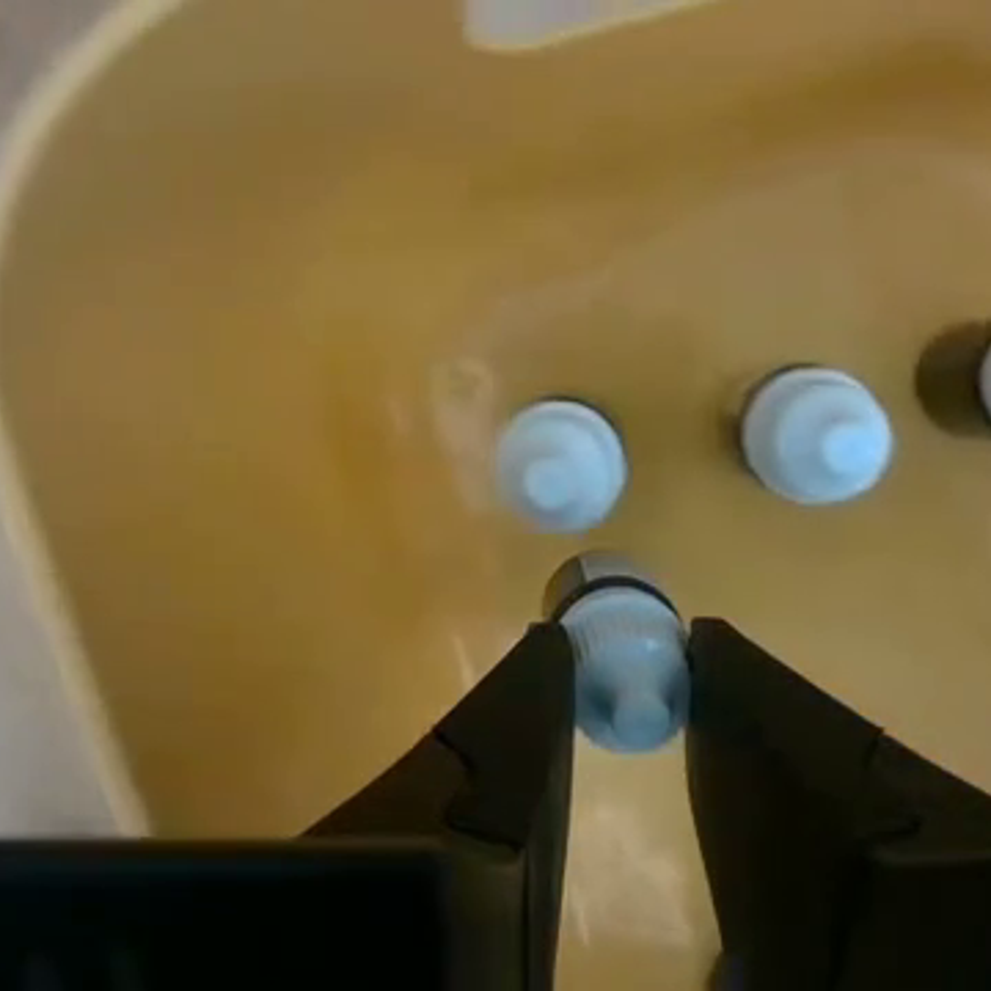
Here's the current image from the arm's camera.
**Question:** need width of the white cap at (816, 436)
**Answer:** 1.9 centimeters.

